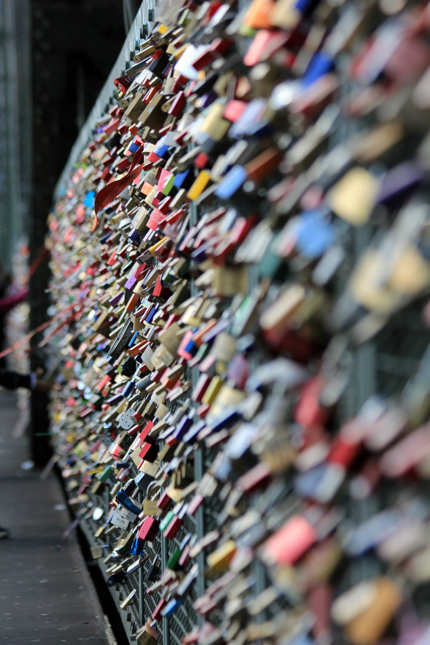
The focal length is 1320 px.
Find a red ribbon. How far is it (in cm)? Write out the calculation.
Pixel: (117, 186)
Endpoints: (91, 232), (143, 146)
Apparent size = √((143 − 91)² + (232 − 146)²) = 100 px
Actual size ≈ 32.0 cm
Distance = focal length × actual size / apparent size = 1320 × 32.0 / 100 = 422.4 cm
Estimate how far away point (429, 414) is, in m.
2.366
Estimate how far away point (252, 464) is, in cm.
276.8
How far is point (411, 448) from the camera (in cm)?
235.2
